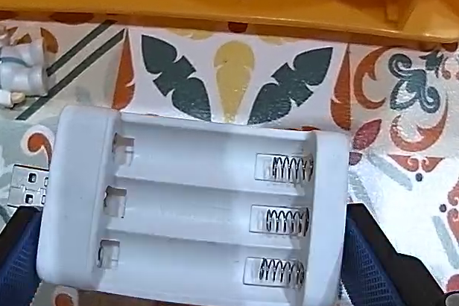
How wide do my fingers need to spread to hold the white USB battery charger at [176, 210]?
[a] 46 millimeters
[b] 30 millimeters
[a] 46 millimeters
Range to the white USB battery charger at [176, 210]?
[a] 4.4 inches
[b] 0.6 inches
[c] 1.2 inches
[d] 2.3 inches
[a] 4.4 inches
